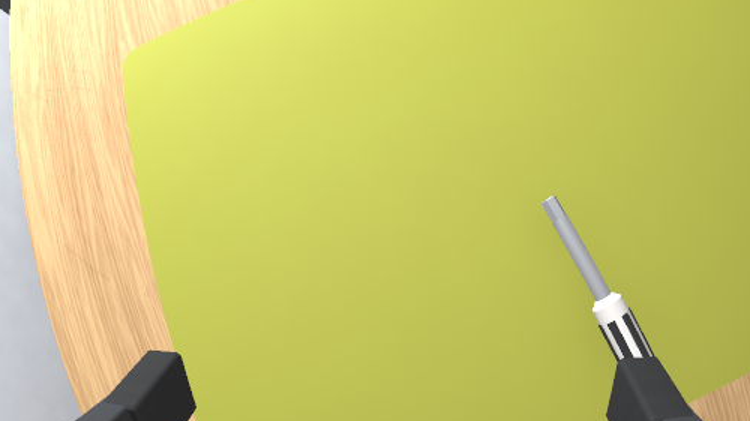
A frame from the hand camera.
left-right and up-down from the tool axis to point [107, 379]: left 16.1 cm, down 7.9 cm
gap fingertips the screwdriver: 13.6 cm
point [551, 14] lateral side vs the fingertips: right
point [551, 14] distance along gripper axis: 18.2 cm
point [107, 379] depth from viewpoint: 21.5 cm
point [551, 14] up/down offset (gripper frame): up 9.1 cm
